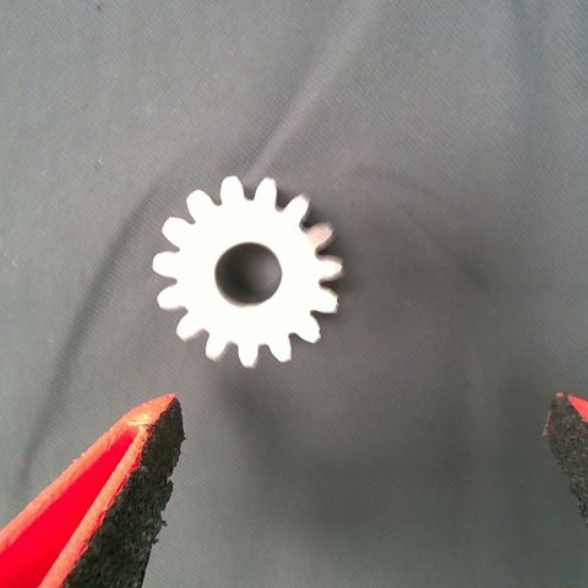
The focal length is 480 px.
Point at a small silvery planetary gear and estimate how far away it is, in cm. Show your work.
Position in the image: (232, 223)
Endpoints: (153, 266), (335, 278)
Size in pixels = √((335 − 153)² + (278 − 266)²) = 182 px
Physical size ≈ 4.0 cm
Distance from the camera = focal length × physical size / size in pixels = 480 × 4.0 / 182 = 10.5 cm
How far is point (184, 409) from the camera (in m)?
0.13
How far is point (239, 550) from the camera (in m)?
0.14
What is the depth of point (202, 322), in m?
0.11
